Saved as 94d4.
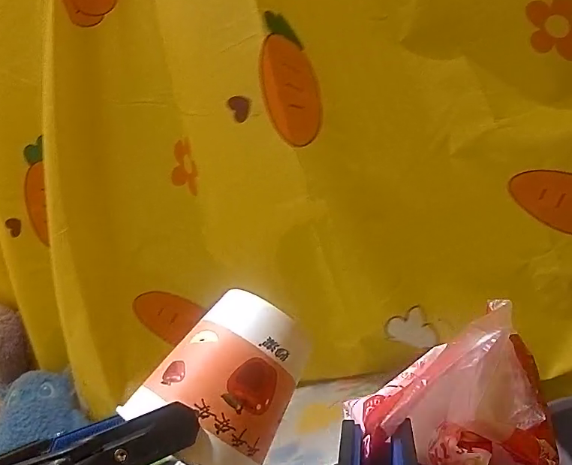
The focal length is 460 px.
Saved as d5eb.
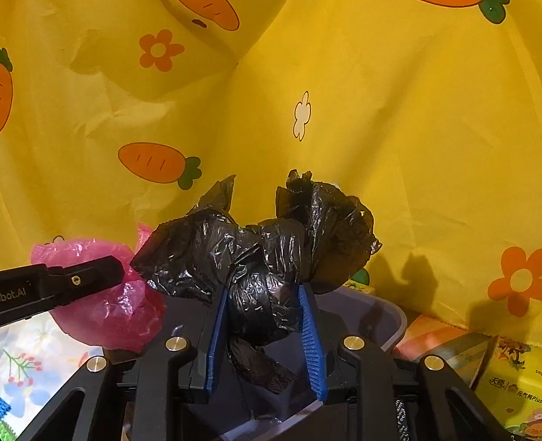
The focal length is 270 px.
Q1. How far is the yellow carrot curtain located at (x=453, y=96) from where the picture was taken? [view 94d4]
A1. 542 millimetres

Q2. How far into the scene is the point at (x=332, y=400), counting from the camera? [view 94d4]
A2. 550 millimetres

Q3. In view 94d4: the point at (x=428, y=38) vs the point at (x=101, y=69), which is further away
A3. the point at (x=101, y=69)

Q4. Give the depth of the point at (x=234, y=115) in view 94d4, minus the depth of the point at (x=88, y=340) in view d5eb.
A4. 390 millimetres

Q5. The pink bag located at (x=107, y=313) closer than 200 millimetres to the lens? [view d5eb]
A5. yes

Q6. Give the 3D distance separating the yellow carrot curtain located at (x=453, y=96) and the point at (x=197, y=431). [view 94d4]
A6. 510 millimetres

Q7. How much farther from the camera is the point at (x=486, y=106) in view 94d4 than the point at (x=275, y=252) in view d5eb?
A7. 399 millimetres

